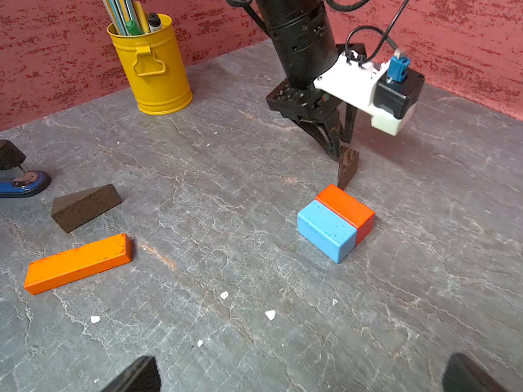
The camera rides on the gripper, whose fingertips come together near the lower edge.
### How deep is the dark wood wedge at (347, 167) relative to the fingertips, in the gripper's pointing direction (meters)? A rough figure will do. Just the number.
0.28

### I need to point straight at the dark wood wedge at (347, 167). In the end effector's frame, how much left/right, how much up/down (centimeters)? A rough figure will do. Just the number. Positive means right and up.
[6, -3]

